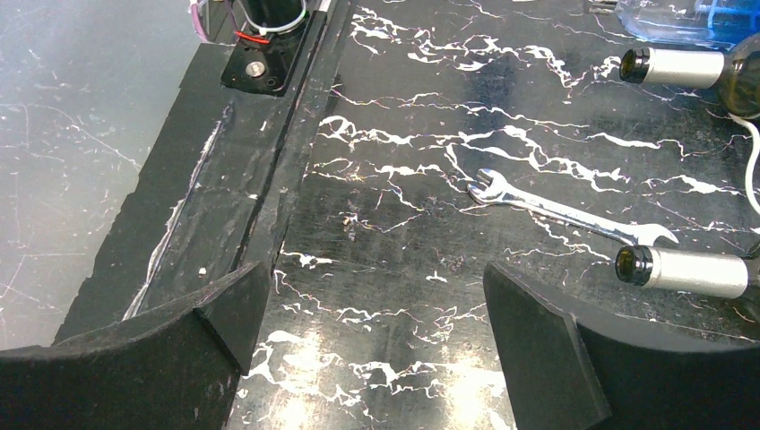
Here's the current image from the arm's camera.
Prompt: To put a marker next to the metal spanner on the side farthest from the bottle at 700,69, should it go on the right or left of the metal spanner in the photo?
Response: left

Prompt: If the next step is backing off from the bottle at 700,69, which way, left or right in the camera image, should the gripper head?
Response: left

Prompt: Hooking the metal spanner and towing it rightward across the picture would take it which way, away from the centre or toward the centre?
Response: away from the centre

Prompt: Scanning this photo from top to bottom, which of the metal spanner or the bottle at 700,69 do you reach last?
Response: the metal spanner

